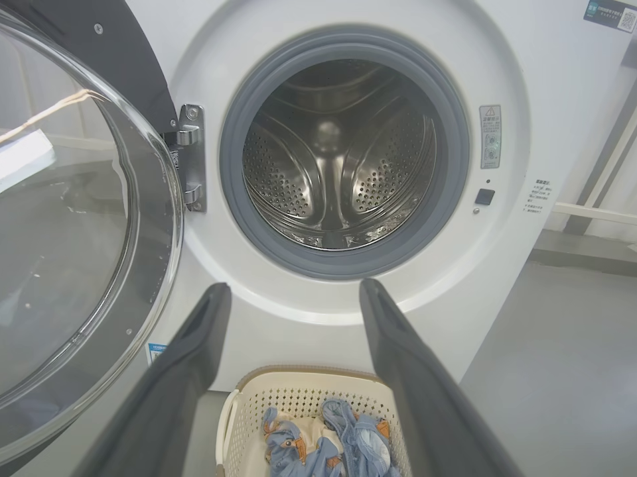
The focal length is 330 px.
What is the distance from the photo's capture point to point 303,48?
1.149 feet

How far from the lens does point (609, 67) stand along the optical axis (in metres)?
0.355

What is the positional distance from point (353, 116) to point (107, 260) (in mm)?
539

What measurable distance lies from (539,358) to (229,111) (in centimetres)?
93.2

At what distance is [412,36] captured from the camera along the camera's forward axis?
1.141 feet

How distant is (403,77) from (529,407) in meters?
0.726

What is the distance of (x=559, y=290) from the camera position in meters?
1.164

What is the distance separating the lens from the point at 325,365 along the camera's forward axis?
1.868 feet

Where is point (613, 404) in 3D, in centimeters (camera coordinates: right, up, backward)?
(66.6, -37.6, -74.6)

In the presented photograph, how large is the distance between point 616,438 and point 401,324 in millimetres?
912

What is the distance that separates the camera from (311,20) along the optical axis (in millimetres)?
336

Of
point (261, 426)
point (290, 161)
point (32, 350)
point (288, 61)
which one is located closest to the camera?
point (32, 350)

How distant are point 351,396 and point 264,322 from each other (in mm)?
197

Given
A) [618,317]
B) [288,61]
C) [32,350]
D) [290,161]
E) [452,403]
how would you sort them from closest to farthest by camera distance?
[452,403] < [32,350] < [288,61] < [290,161] < [618,317]

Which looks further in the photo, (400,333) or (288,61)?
(288,61)

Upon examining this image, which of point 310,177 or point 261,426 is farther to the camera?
point 310,177

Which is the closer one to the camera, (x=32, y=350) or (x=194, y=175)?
(x=32, y=350)

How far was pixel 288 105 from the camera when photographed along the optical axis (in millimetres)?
666

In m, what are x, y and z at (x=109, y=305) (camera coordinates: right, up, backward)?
(-0.202, -0.065, -0.308)

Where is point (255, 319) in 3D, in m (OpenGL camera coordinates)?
(-0.098, -0.127, -0.515)

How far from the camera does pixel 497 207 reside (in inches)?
17.85

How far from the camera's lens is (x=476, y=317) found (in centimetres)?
53.1

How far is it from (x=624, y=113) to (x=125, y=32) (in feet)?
5.001
